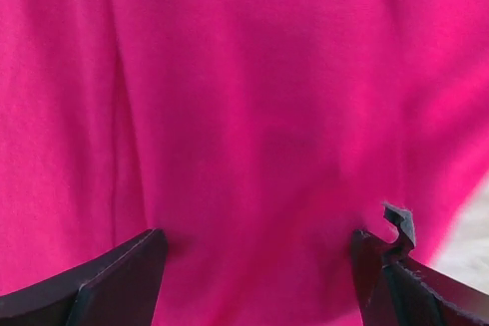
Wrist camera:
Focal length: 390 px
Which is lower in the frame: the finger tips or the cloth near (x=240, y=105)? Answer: The finger tips
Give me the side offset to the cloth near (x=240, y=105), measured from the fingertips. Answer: Left by 0.6 cm
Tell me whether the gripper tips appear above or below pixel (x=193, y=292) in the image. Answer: Above
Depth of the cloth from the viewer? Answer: 14.7 cm
